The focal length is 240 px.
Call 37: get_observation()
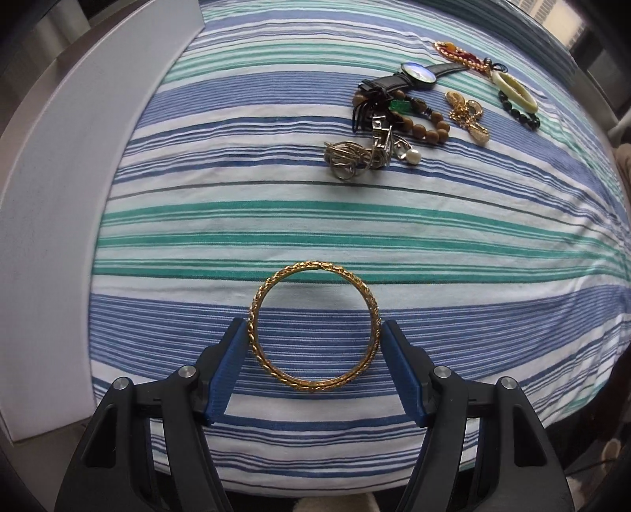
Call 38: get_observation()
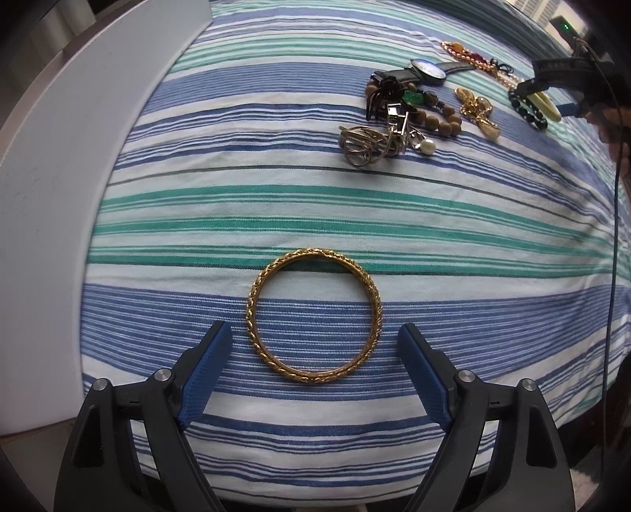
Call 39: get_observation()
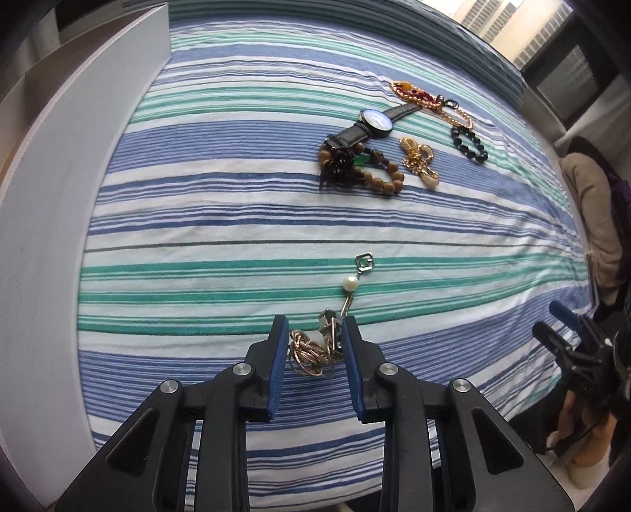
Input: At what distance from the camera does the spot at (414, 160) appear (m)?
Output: 0.223 m.
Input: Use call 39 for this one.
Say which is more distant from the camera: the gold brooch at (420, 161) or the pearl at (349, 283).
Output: The gold brooch sits farther back.
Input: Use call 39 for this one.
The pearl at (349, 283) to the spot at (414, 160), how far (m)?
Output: About 0.156 m, straight-line.
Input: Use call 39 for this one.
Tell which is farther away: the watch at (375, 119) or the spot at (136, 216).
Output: That's the watch at (375, 119).
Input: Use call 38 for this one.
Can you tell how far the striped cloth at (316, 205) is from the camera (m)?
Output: Depth: 0.131 m.
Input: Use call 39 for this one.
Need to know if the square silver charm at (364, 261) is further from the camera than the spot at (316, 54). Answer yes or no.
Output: no
